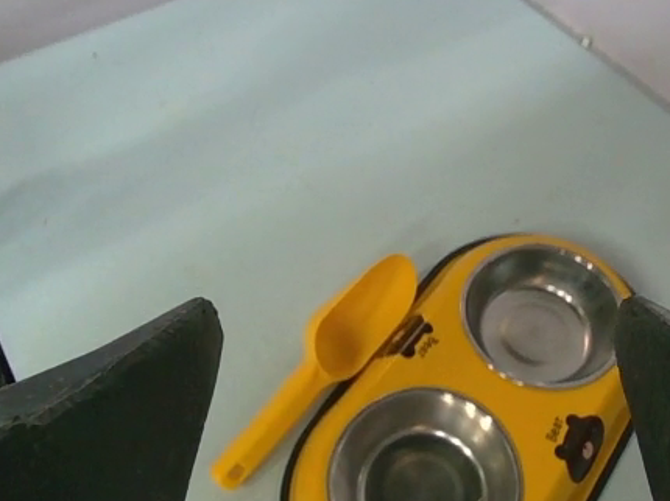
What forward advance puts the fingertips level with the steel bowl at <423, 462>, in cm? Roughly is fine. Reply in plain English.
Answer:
Only counting the approach direction, the steel bowl at <423, 462> is forward of the fingertip plane by 11 centimetres.
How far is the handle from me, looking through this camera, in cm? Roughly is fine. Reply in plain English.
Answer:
The camera is separated from the handle by 50 centimetres.
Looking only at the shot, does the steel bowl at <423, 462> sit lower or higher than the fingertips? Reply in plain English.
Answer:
In the shot, the steel bowl at <423, 462> appears lower than the fingertips.
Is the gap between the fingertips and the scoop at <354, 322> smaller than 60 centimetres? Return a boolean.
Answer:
true
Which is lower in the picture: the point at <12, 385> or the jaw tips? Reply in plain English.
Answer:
The point at <12, 385> is lower in the picture.
